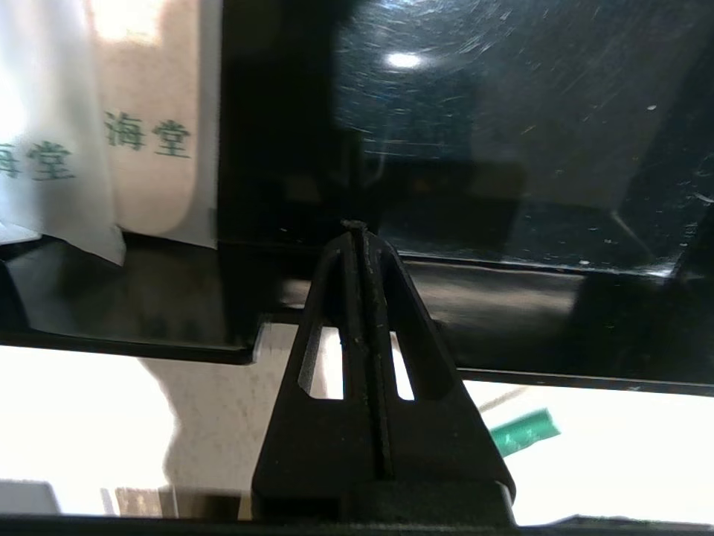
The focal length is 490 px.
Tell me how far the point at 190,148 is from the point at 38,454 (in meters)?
0.168

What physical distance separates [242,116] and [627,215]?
0.117 metres

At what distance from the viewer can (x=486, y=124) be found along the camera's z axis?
0.133 meters

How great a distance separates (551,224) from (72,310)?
138 mm

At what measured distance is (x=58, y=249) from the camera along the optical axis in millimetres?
134

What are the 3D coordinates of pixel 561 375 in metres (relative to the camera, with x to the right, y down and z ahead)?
(0.051, 0.027, 0.124)

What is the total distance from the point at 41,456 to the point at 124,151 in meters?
0.160

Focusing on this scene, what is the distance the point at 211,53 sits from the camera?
0.115 m

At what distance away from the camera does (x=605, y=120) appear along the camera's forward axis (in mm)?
134

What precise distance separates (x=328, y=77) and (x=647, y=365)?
110mm

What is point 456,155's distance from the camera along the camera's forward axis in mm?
138

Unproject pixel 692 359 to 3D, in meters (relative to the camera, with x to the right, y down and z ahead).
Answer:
(0.088, 0.024, 0.134)

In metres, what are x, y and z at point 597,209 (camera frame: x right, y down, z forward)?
(0.071, -0.017, 0.150)

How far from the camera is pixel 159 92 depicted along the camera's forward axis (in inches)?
4.64

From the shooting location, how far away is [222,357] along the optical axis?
0.388ft

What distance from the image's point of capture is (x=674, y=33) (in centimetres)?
12.2

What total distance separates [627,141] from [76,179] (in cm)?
14.7

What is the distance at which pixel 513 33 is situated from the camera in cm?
11.9
